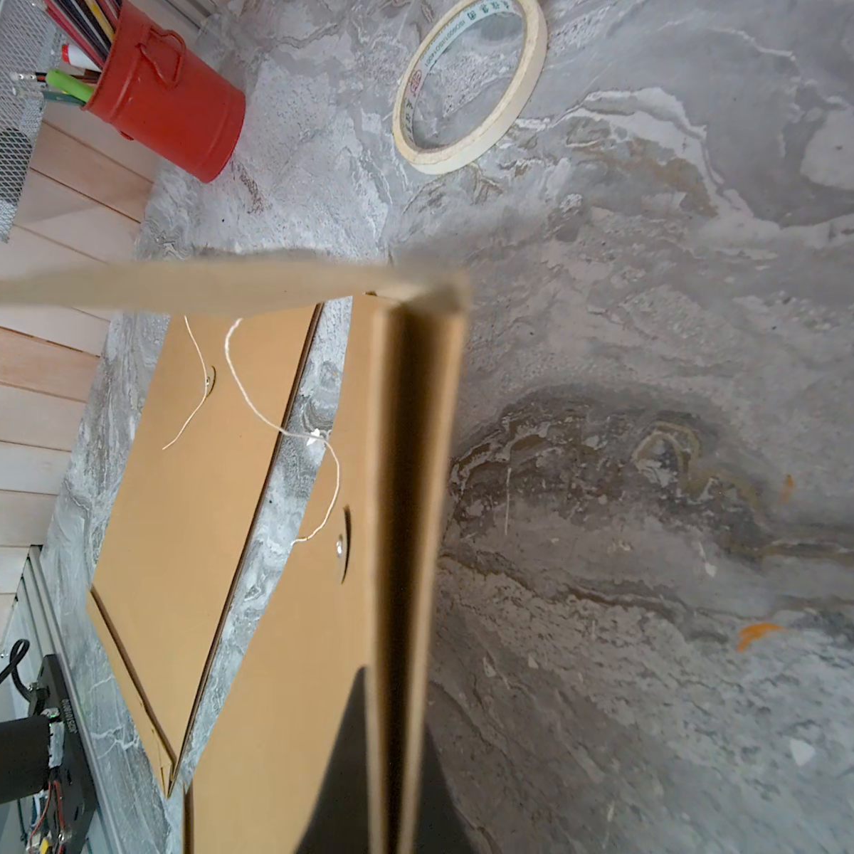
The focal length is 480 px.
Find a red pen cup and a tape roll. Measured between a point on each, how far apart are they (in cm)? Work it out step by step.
Red pen cup: pixel (168, 102), depth ≈ 42.3 cm
Tape roll: pixel (434, 161), depth ≈ 25.9 cm
Difference in the image plane ≈ 25.6 cm
Depth difference = 42.3 - 25.9 = 16.4 cm
Straight-line distance = sqrt(difference in the image plane^2 + depth difference^2) = sqrt(25.6^2 + 16.4^2) = 30.4 cm
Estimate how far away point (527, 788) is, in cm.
17.3
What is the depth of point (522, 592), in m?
0.19
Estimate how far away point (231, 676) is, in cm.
31.0
